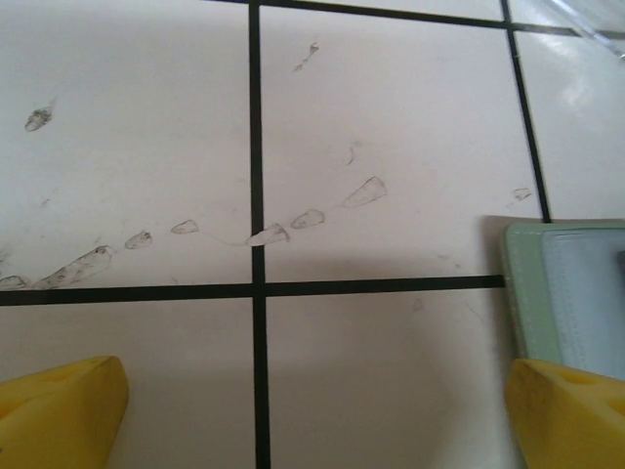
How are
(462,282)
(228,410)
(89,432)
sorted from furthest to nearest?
(462,282)
(228,410)
(89,432)

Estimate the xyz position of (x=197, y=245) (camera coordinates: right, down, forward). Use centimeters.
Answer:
(-3.2, 0.3, 11.0)

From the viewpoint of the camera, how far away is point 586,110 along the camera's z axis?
5.81 inches

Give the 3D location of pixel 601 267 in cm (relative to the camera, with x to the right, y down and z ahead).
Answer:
(10.0, 1.0, 13.1)

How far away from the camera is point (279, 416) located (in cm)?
10.4

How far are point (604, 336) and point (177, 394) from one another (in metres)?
0.13

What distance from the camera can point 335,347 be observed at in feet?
0.36

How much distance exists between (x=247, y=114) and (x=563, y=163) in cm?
11.5

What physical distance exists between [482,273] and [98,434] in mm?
114

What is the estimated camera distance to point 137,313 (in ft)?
0.34

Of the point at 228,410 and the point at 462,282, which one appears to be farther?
the point at 462,282

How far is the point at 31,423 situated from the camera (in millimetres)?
65

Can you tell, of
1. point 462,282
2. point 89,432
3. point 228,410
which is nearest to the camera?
point 89,432

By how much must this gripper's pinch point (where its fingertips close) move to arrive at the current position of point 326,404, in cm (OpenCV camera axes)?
(0.3, 1.2, 1.3)

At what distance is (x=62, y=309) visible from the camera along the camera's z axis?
101 mm

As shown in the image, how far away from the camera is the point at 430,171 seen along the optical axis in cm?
12.9

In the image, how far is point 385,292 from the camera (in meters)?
0.12

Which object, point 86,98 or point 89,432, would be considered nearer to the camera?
point 89,432

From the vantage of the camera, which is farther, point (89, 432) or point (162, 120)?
point (162, 120)

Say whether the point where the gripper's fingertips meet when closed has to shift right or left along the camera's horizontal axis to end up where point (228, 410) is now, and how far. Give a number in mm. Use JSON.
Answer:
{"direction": "left", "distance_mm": 23}

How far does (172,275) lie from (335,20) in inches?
4.10

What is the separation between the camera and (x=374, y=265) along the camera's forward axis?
118mm

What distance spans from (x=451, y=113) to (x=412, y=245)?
52 mm

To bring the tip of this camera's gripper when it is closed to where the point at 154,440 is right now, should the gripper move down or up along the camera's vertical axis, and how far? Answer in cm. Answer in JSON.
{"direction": "down", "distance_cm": 1.7}

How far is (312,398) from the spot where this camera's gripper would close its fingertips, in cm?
1.6

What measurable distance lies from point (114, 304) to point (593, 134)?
17.5 centimetres

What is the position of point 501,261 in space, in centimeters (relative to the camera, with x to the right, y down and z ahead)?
(6.2, 0.8, 12.6)
